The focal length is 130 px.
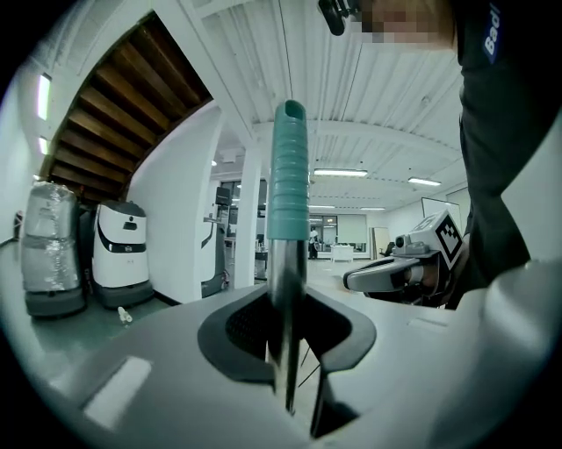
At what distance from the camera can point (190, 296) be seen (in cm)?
100.9

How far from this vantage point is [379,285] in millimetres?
131

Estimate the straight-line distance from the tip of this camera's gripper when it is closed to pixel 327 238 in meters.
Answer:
6.173

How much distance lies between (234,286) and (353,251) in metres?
5.321

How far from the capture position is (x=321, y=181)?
346.1 centimetres

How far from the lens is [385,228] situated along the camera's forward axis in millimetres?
5335

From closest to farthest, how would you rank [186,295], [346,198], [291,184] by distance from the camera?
[291,184] → [186,295] → [346,198]

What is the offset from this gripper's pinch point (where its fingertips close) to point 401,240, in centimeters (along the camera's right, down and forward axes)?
(18.8, -1.5, 6.2)

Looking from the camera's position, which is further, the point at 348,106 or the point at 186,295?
the point at 348,106

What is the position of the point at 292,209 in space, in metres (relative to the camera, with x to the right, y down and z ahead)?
(0.005, -0.004, 0.068)

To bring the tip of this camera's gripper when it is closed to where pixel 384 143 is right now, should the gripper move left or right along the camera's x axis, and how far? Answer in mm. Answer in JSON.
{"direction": "right", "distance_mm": 1849}

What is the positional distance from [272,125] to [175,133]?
141.5 centimetres

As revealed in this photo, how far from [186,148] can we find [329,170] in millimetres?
2480

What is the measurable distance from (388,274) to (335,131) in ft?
6.943

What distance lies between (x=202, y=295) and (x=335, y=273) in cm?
360.0

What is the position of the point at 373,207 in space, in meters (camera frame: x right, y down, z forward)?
(3.687, -0.417, 4.719)

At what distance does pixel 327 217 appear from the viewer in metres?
5.989

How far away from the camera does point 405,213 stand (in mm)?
4268

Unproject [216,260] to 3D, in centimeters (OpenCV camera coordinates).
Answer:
(-91.8, 58.9, 166.2)

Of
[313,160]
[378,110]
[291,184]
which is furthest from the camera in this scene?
[313,160]

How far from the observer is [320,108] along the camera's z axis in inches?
56.35

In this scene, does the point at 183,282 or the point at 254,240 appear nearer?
the point at 183,282

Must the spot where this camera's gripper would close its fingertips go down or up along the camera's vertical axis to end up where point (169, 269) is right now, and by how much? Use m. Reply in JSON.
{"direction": "down", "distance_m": 0.490}

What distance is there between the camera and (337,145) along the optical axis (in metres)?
2.188

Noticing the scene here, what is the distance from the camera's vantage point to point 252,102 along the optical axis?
1.391 meters

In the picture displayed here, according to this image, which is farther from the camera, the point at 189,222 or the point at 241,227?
the point at 241,227

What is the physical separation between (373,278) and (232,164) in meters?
7.299
